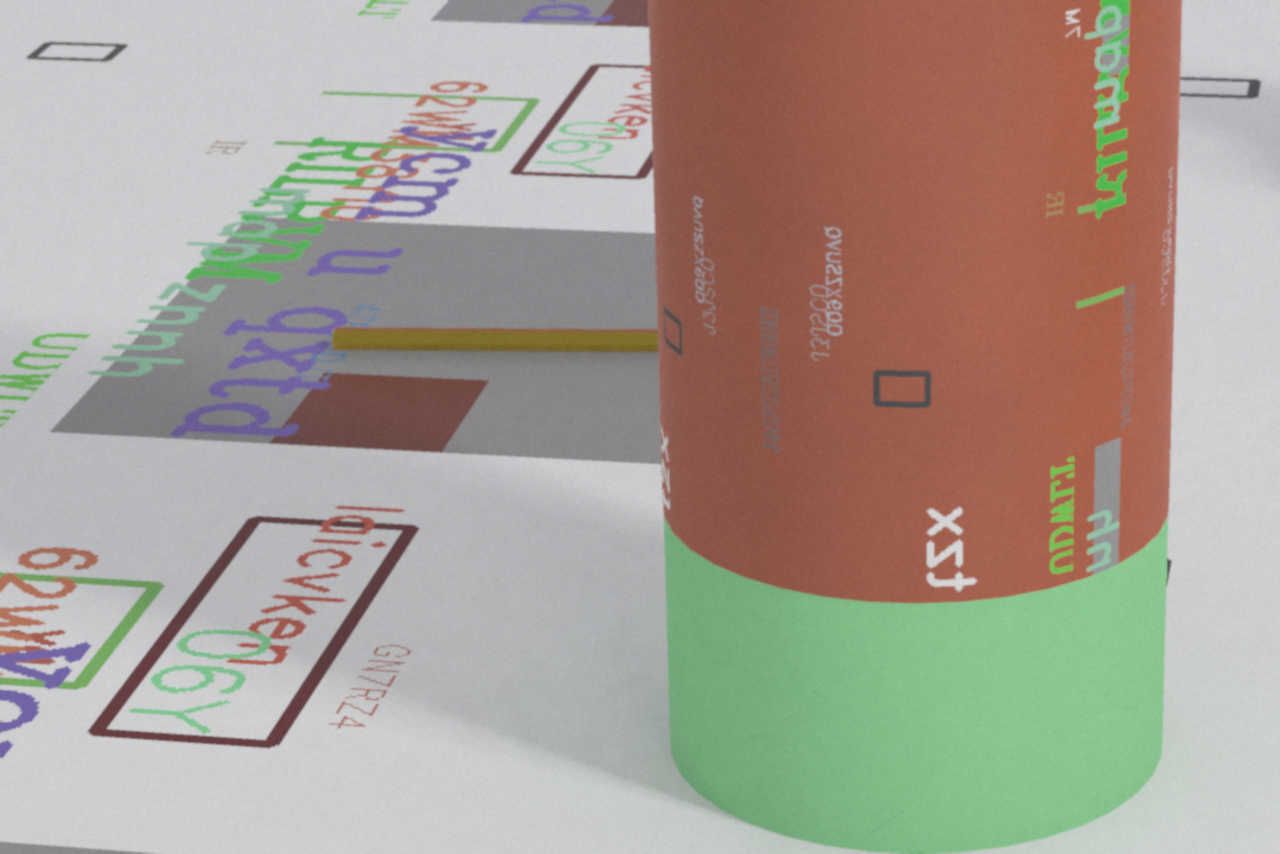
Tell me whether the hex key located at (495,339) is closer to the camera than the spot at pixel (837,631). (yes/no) no
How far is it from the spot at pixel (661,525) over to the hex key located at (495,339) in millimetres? 93
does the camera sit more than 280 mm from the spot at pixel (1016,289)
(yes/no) yes
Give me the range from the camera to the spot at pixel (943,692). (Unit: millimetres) 539
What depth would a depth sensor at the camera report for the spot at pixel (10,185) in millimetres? 853
